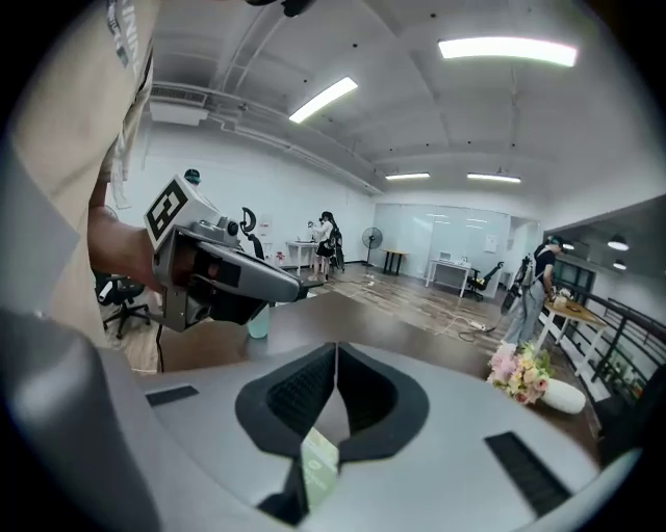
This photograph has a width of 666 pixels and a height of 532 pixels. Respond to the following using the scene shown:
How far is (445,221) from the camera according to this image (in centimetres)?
404.4

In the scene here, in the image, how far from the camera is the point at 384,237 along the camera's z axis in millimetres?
5469

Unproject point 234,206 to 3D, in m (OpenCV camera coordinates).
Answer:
(-2.041, -1.206, 2.682)

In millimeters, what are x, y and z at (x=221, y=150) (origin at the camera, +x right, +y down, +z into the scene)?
(-2237, -2252, 2188)

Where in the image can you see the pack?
(317,468)

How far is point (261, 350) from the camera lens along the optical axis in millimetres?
392

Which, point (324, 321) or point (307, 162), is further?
point (307, 162)

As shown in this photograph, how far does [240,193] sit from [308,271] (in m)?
2.349

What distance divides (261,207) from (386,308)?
3209mm

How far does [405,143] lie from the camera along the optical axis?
3322 mm

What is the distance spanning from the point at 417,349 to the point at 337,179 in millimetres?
4888

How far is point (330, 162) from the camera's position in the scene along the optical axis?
3416 millimetres

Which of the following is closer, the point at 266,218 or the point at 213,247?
the point at 213,247

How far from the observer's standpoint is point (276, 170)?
3.093 m

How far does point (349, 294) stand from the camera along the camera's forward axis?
9.685 ft

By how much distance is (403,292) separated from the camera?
10.960 ft

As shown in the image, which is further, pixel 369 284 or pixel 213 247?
pixel 369 284

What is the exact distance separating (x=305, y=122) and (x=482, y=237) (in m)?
5.323
